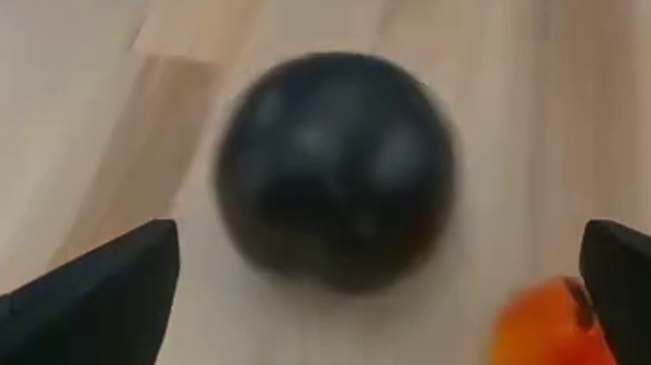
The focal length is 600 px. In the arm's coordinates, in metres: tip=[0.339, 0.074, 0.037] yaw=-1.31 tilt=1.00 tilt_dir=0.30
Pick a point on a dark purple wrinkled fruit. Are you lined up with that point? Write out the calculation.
Dark purple wrinkled fruit: pixel (336, 170)
Where the gripper would land, going straight down: (393, 335)
Error right in the image ≈ -0.010 m
Error up in the image ≈ 0.017 m
Image right, in the arm's axes = (cos(yaw), sin(yaw)) = (cos(-1.31), sin(-1.31)) = (0.258, -0.966)
Image up, in the arm's axes = (-sin(yaw), cos(yaw)) = (0.966, 0.258)
Move = error right × image right + error up × image up = -0.010 × (0.258, -0.966) + 0.017 × (0.966, 0.258) = (0.014, 0.014) m
Target = tip + move = (0.339, 0.074) + (0.014, 0.014) = (0.353, 0.088) m
Distance to move = √(0.014² + 0.014²) = 0.01980 m
Lined up (within 0.02 m)? 0.01980 < 0.02, so yes
